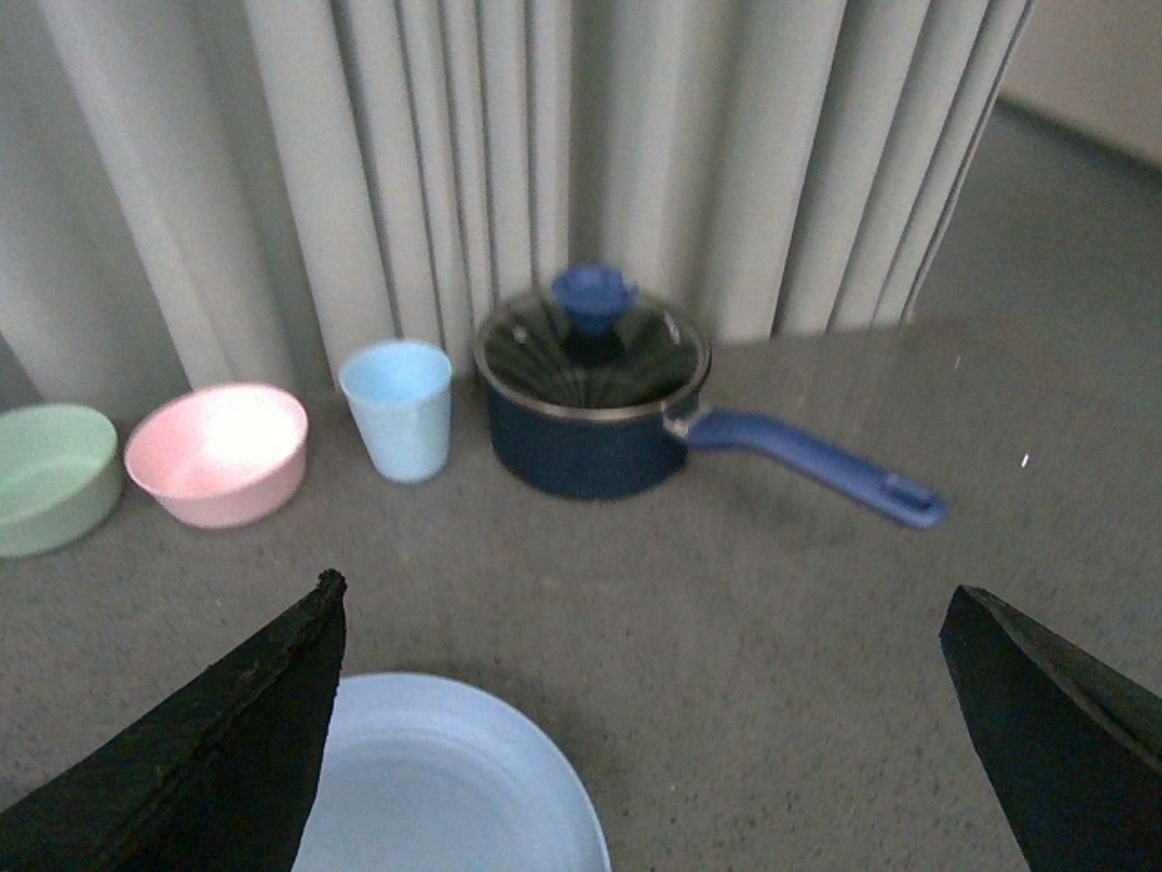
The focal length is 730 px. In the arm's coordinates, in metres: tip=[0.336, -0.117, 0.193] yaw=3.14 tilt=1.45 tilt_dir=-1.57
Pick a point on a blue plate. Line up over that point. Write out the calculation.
Blue plate: at (445, 782)
Where the gripper would land: below the image
Error right in the image ≈ -0.080 m
Error up in the image ≈ 0.124 m
Image right, in the arm's axes = (cos(yaw), sin(yaw)) = (cos(3.14), sin(3.14)) = (-1.000, 0.002)
Image up, in the arm's axes = (-sin(yaw), cos(yaw)) = (-0.002, -1.000)
Move = error right * image right + error up * image up = -0.080 * (-1.000, 0.002) + 0.124 * (-0.002, -1.000) = (0.080, -0.124) m
New position = tip + move = (0.336, -0.117) + (0.080, -0.124) = (0.416, -0.241) m
Length of the move = sqrt(0.080^2 + (-0.124)^2) = 0.148 m
Lined up before the move (within 0.02 m)? 0.148 >= 0.02, so no
